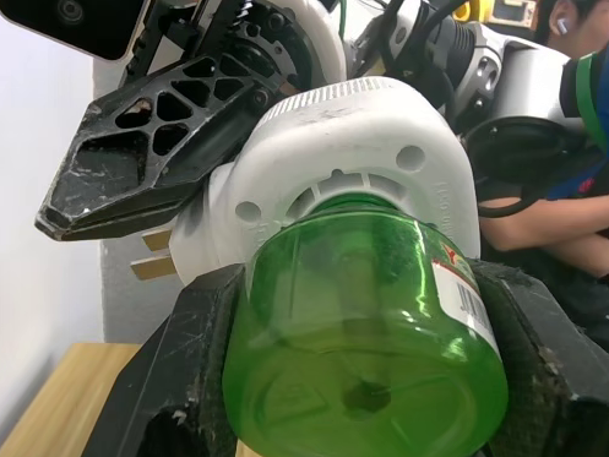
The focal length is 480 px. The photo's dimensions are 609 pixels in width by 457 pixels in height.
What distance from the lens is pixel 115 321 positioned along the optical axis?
689mm

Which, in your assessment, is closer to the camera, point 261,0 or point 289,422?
point 289,422

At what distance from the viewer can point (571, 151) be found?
243 millimetres

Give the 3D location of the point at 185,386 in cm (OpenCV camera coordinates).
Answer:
(-1.5, 2.0, 6.1)

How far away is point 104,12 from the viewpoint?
0.452 feet

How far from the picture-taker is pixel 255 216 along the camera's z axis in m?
0.097

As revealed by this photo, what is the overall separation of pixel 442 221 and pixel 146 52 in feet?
0.306

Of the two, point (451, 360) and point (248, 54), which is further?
point (248, 54)

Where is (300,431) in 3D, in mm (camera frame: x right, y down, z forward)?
(-1, 32, 74)

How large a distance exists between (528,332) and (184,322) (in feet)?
0.164

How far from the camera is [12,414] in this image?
42.1 centimetres

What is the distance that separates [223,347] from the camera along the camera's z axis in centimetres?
7.3

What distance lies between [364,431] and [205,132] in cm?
7.0

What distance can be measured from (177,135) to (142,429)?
0.222 ft

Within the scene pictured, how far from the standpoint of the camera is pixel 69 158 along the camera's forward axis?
94 mm

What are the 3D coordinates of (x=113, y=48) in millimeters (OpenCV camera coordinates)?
(-57, -53, 144)

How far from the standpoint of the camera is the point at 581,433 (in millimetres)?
59

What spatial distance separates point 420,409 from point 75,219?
0.214ft

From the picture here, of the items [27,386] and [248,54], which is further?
[27,386]

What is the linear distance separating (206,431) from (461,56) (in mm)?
236

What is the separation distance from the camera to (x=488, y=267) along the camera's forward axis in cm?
8.4

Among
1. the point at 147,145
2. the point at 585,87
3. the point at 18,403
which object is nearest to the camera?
the point at 147,145

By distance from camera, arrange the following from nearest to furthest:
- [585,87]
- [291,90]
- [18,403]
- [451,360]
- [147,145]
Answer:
[451,360], [147,145], [291,90], [585,87], [18,403]
